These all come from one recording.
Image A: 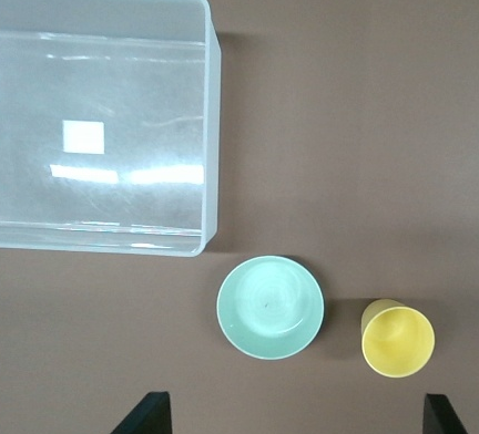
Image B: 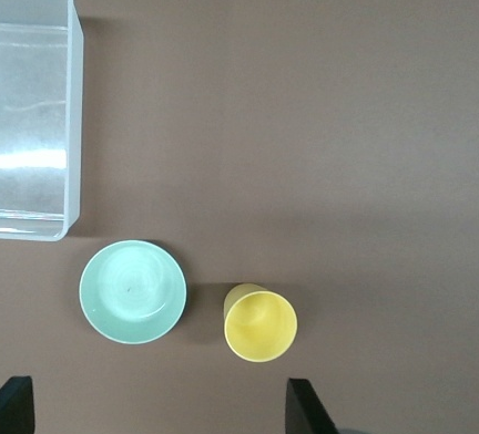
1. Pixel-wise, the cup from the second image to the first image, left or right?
right
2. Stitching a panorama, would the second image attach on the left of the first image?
no
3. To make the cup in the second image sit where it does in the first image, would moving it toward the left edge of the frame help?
no
